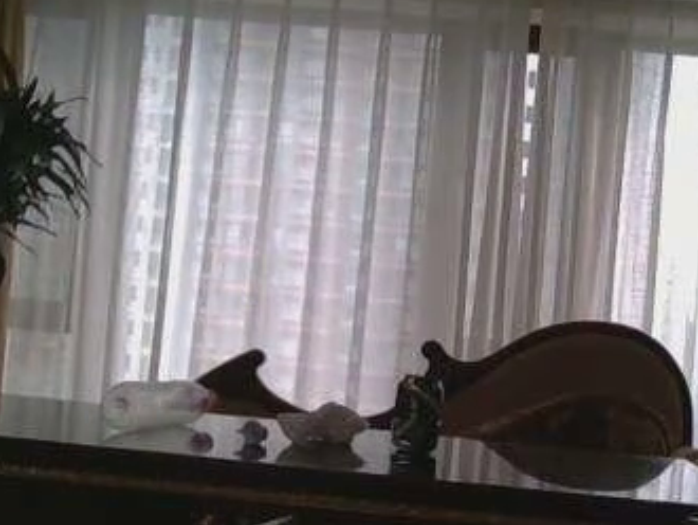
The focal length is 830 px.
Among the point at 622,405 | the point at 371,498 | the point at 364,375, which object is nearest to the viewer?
the point at 371,498

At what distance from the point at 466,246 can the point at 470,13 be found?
2.851 ft

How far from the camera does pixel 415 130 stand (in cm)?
311.5

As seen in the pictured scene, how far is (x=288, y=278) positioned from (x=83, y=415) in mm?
2032

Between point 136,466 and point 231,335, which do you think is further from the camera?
point 231,335

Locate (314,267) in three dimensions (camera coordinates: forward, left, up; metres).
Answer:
(3.108, 0.120, -0.025)

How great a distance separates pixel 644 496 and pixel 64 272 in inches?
111.19

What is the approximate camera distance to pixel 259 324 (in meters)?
3.113

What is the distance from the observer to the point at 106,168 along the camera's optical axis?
328.2 cm

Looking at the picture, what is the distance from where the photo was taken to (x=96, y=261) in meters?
3.250

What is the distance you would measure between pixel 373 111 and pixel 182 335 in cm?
109.0

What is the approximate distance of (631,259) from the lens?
9.713 ft

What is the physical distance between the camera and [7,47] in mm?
3232

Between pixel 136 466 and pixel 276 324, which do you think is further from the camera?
pixel 276 324

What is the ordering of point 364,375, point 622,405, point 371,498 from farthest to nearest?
1. point 364,375
2. point 622,405
3. point 371,498

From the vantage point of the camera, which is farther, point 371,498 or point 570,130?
point 570,130

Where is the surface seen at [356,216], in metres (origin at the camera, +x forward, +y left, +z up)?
(3.108, -0.036, 0.162)

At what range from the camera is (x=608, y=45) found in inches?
120.88

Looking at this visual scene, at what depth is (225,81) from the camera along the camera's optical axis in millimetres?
3232

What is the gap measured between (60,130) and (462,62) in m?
1.407

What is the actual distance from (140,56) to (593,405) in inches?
85.60

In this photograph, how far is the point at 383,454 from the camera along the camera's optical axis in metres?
0.964

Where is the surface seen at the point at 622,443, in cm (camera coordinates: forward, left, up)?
(203.5, -70.5, -46.5)
